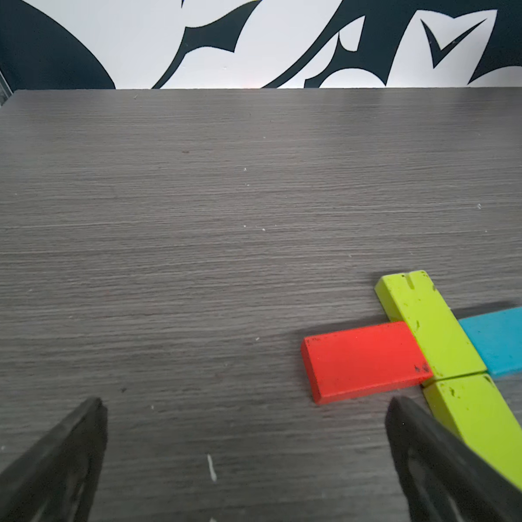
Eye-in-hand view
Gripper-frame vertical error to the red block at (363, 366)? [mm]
32 mm down
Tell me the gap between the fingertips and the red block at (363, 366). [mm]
87 mm
